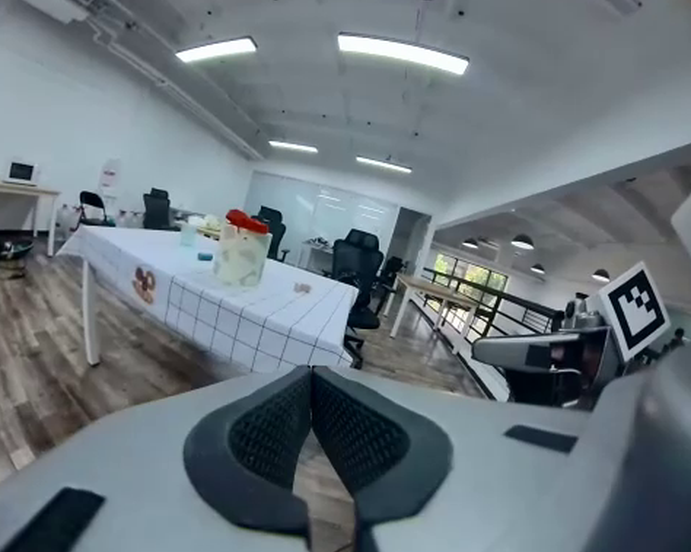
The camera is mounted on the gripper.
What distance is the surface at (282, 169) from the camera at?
Estimated at 580.6 cm.
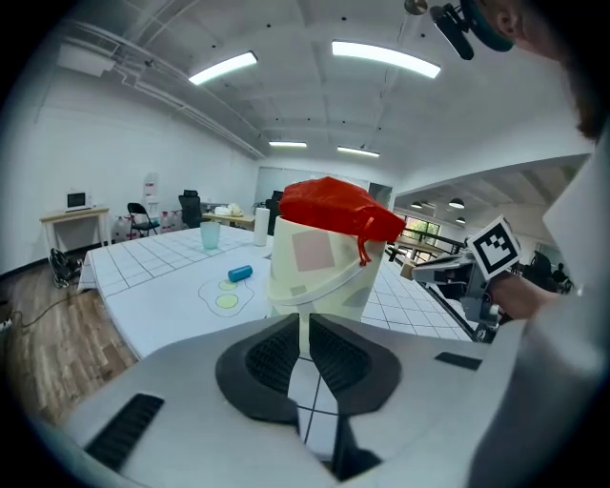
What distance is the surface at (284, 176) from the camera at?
Estimated at 535.0 cm.
